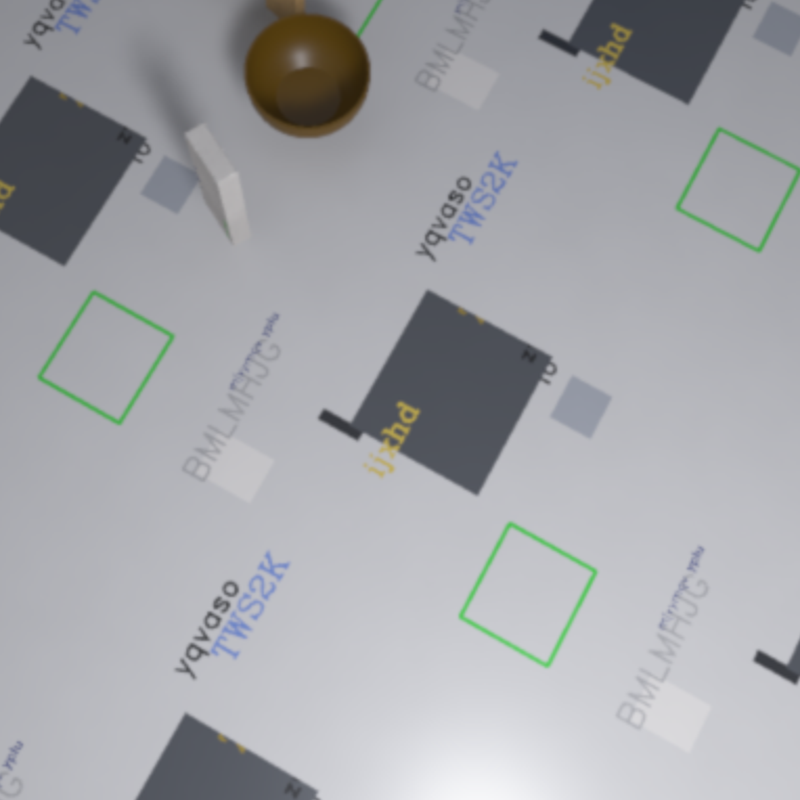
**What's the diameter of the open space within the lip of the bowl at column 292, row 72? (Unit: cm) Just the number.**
9

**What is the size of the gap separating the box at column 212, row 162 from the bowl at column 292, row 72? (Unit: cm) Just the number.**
5

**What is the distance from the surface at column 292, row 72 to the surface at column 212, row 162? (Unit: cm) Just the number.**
17

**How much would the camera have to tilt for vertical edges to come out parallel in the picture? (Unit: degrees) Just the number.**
78

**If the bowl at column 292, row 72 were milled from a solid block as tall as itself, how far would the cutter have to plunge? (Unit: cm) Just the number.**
4

